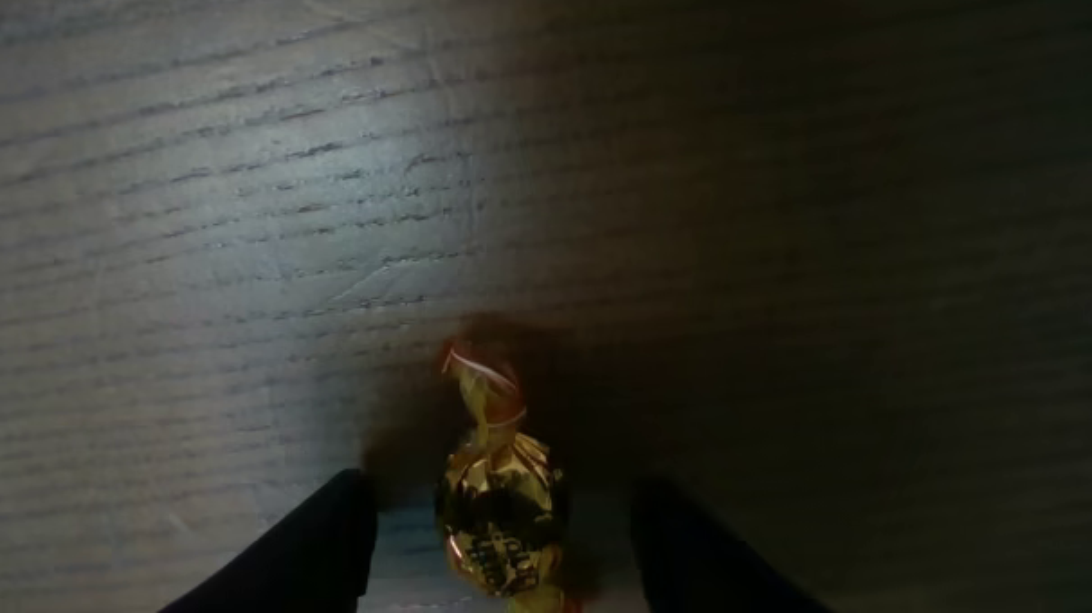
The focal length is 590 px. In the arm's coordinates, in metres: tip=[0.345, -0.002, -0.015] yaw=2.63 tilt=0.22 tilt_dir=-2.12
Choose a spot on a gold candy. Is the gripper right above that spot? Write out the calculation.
Gold candy: pixel (501, 503)
Going straight down, the gripper lands at: (513, 475)
Error right in the image ≈ -0.002 m
Error up in the image ≈ 0.005 m, after correcting for the viewing angle (in raw pixels, the point is below the landing spot)
Image right, in the arm's axes = (cos(yaw), sin(yaw)) = (cos(2.63), sin(2.63)) = (-0.872, 0.490)
Image up, in the arm's axes = (-sin(yaw), cos(yaw)) = (-0.490, -0.872)
Move = error right × image right + error up × image up = -0.002 × (-0.872, 0.490) + 0.005 × (-0.490, -0.872) = (-0.001, -0.005) m
Goal = tip + move = (0.345, -0.002) + (-0.001, -0.005) = (0.344, -0.007) m
Distance to move = √((-0.001)² + (-0.005)²) = 0.005 m
Lined up (within 0.02 m)? 0.005 < 0.02, so yes
